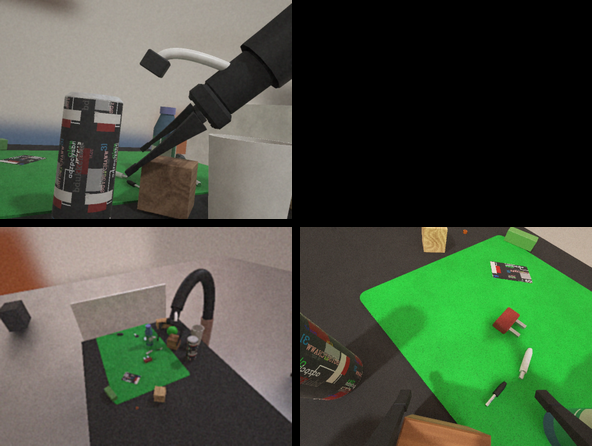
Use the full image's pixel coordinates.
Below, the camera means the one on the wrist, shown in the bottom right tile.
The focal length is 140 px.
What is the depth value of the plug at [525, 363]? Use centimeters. 18.3 centimeters
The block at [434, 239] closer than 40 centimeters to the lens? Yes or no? yes
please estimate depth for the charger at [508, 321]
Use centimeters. 20.4 centimeters
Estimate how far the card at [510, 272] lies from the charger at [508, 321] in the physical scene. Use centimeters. 14.9 centimeters
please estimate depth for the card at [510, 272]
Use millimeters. 289 millimeters
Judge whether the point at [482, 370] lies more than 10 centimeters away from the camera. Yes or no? yes
